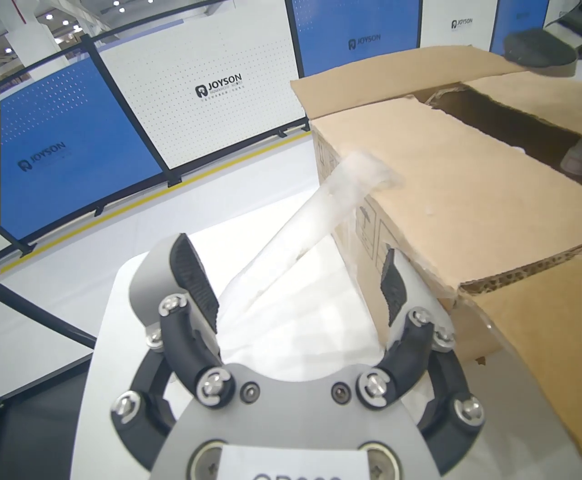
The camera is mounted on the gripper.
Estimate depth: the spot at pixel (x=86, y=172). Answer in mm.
Its depth is about 1641 millimeters.
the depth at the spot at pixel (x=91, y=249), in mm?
Roughly 1544 millimeters from the viewpoint.
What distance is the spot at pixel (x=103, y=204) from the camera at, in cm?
Roughly 185.1 centimeters from the viewpoint.
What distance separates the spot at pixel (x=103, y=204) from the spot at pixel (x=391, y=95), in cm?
Somewhere around 244.5 centimeters.
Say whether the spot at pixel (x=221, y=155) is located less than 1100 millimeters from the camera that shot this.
no
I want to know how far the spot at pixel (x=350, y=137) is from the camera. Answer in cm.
17.6 centimeters.
